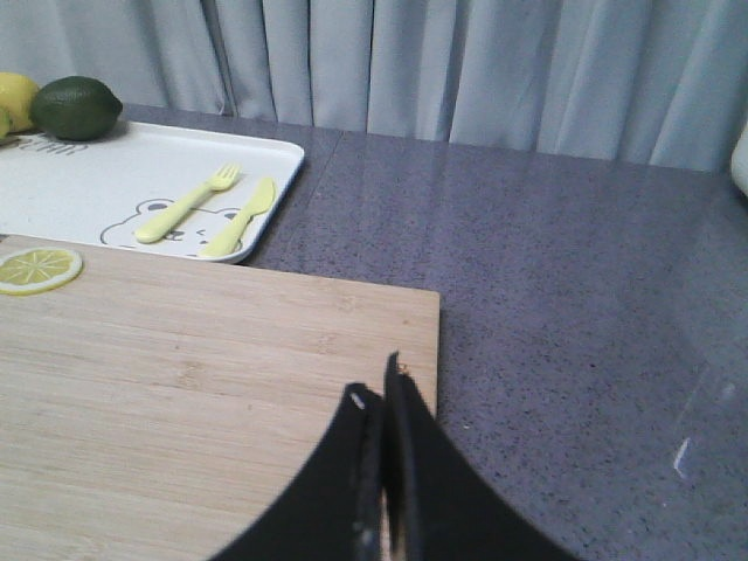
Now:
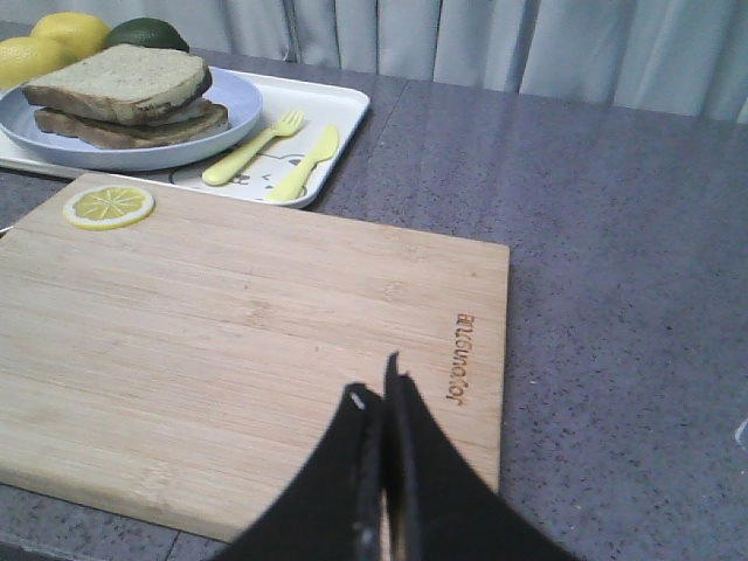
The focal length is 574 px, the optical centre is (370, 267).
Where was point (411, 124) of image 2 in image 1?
[347, 174]
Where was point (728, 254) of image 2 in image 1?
[645, 290]
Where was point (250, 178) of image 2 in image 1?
[185, 233]
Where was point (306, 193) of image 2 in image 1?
[242, 247]
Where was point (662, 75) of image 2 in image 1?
[578, 123]
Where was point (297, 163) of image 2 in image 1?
[233, 216]
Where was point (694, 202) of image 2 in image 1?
[612, 242]
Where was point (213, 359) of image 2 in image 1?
[142, 425]
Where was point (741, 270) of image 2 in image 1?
[657, 306]
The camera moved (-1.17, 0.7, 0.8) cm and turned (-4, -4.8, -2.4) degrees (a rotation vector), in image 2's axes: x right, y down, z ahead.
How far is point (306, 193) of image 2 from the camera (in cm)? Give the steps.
In image 1: (242, 247)
Lens distortion: small
Corrected for the turn = (242, 247) rotated by (4, 4.8, 2.4) degrees = (293, 203)
Parallax in x = 293 - 306 = -13 px
Pixels from centre = 293 - 370 = -77 px
Depth = (focal length * move right - pixels from centre * move ahead) / parallax = (574 * (-1.17) - (-77) * 0.8) / (-13) = (-671.58 - (-61.6)) / (-13) = -609.98 / (-13) = 46.9 cm
